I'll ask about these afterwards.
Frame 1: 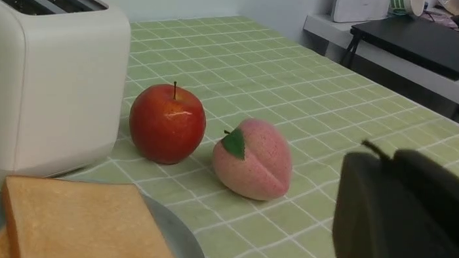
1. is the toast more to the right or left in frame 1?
left
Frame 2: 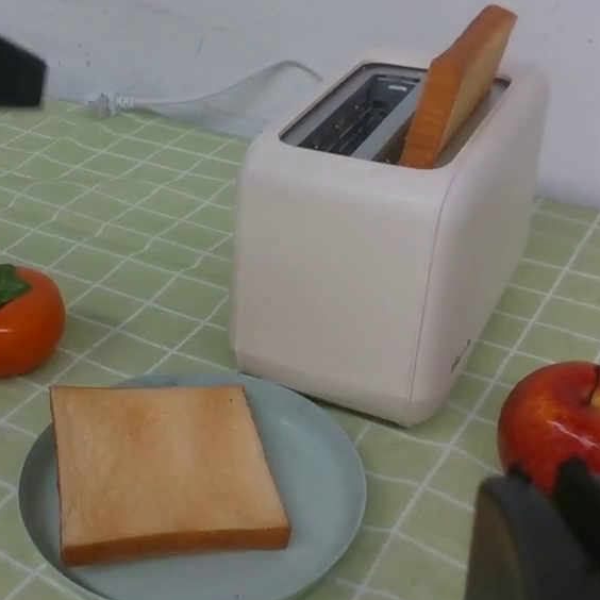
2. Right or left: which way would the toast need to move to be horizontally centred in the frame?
right
